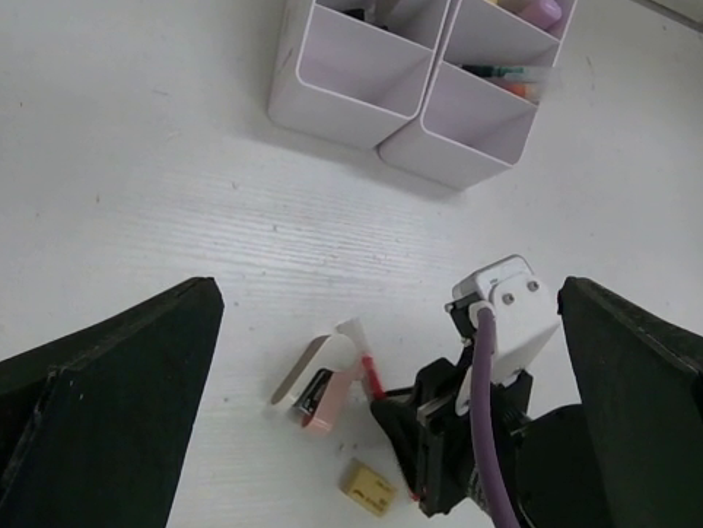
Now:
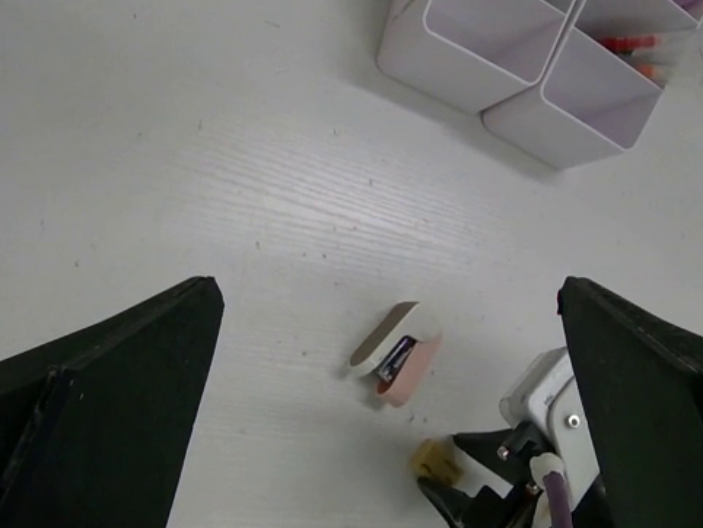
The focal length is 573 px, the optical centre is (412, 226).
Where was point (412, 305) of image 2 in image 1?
[324, 338]
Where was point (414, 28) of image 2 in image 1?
[292, 81]
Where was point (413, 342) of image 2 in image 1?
[330, 373]
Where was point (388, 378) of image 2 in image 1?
[309, 411]
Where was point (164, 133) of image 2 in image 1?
[62, 210]
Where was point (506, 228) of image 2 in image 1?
[415, 252]
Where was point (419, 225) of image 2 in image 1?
[327, 261]
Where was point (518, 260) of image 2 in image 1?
[430, 280]
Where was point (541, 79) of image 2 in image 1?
[419, 112]
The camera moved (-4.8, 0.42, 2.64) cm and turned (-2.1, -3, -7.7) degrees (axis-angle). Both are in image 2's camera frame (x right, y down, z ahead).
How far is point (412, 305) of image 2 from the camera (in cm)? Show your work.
Same point in image 1: (324, 338)
Lens distortion: small
Without the rotation = (324, 338) rotated by (2.1, 3, 7.7) degrees = (342, 305)
Parallax in x = 342 - 412 = -70 px
Pixels from centre = 342 - 412 = -70 px
Depth = (focal length * move right - pixels from centre * move ahead) / parallax = (573 * (-4.8) - (-70) * 2.64) / (-70) = (-2750.4 - (-184.8)) / (-70) = -2565.6 / (-70) = 36.7 cm
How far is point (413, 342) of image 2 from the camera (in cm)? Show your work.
Same point in image 1: (330, 373)
Lens distortion: small
Without the rotation = (330, 373) rotated by (2.1, 3, 7.7) degrees = (344, 340)
Parallax in x = 344 - 413 = -69 px
Pixels from centre = 344 - 412 = -68 px
Depth = (focal length * move right - pixels from centre * move ahead) / parallax = (573 * (-4.8) - (-68) * 2.64) / (-69) = (-2750.4 - (-179.52)) / (-69) = -2570.88 / (-69) = 37.3 cm
